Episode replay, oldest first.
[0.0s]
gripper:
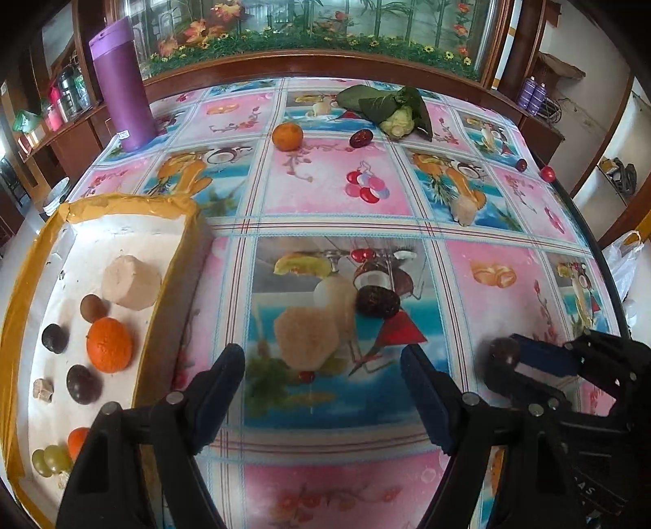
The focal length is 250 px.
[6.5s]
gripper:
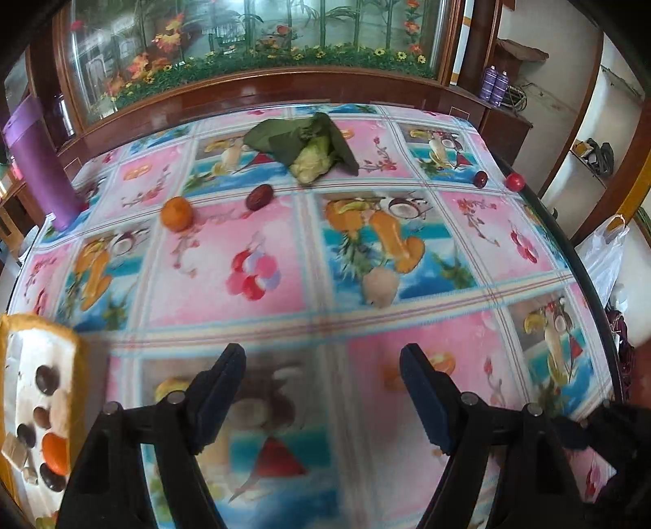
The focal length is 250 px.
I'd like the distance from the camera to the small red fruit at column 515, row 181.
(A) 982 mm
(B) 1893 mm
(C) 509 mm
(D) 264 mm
D
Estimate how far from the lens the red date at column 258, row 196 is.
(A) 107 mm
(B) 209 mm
B
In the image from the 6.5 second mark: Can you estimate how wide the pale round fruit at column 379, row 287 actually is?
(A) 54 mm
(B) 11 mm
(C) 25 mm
C
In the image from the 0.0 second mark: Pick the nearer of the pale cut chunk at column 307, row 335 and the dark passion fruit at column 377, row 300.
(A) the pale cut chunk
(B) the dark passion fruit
A
